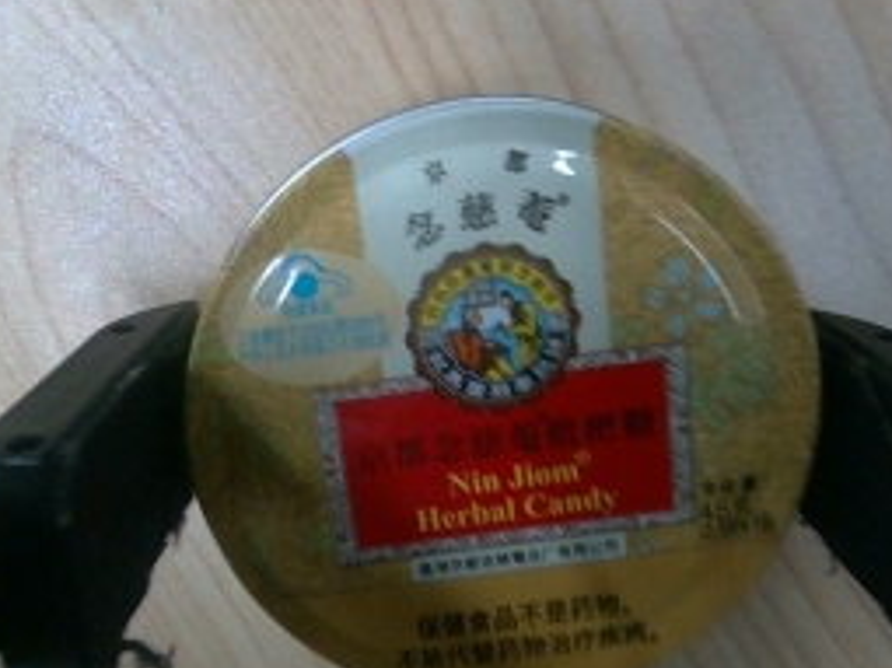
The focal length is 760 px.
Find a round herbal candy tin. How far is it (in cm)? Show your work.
Pixel: (505, 358)
Opposite edges: (190, 400), (816, 400)
Apparent size = 816 - 190 = 626 px
Real size ~ 6.2 cm
Depth = focal length * real size / apparent size = 760 * 6.2 / 626 = 7.5 cm
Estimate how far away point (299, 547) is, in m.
0.073
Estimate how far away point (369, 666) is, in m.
0.085
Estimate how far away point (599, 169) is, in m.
0.075
